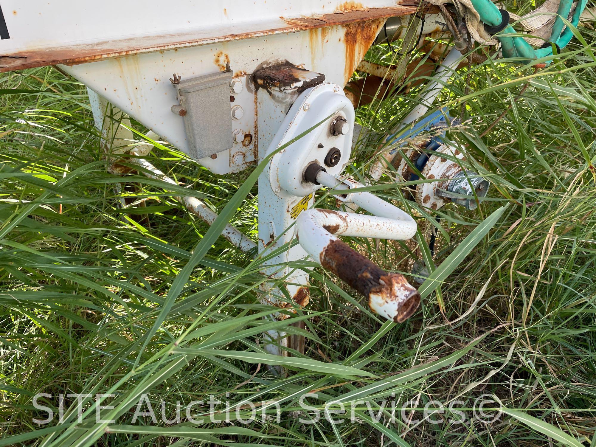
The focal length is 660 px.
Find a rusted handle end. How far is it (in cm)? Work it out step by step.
Pixel: (372, 282)
Opposite edges: (324, 248), (413, 311)
Size in pixels = sqrt((413 - 324)**2 + (311 - 248)**2) = 109 px
Actual size ~ 13.0 cm
Depth = focal length * actual size / size in pixels = 660 * 13.0 / 109 = 78.7 cm
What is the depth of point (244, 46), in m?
1.055
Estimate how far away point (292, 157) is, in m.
1.060
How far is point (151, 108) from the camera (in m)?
1.006
